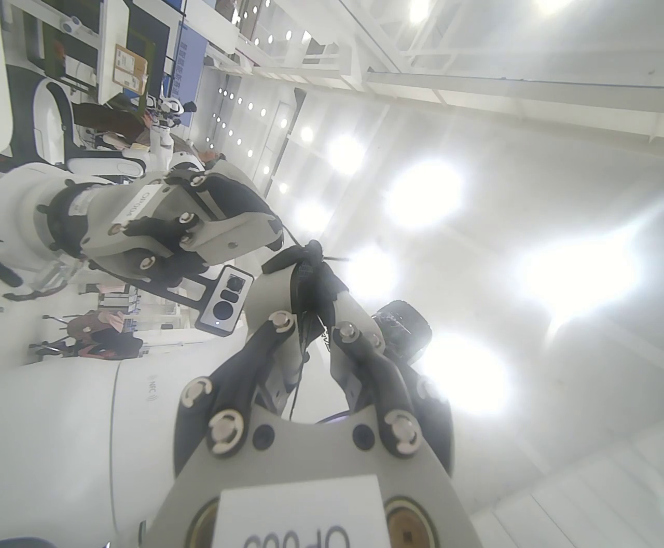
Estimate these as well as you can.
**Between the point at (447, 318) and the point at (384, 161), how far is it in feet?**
around 8.9ft

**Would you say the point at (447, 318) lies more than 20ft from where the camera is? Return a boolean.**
false

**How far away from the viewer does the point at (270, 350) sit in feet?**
around 0.3ft

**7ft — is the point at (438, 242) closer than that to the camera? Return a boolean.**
false

